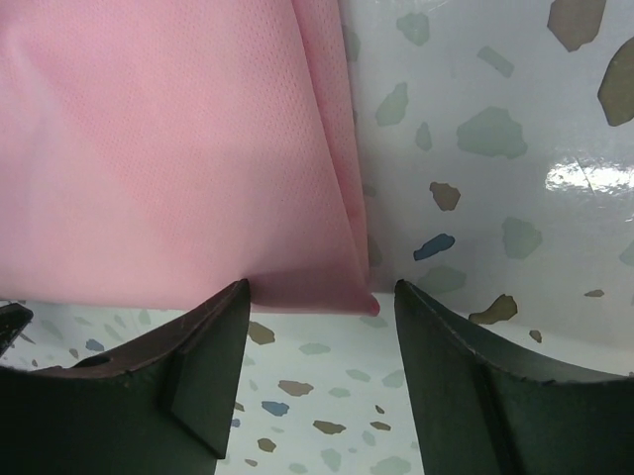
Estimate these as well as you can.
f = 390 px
Measured from the camera, the closer of the point at (296, 224) and the point at (178, 453) is the point at (178, 453).
Measured from the camera, the closer of the point at (317, 337) and the point at (591, 142) is the point at (591, 142).
Measured from the camera, the closer of the point at (324, 177) and the point at (36, 336) is the point at (324, 177).
Measured from the camera, the point at (143, 265) is 168 millimeters away.
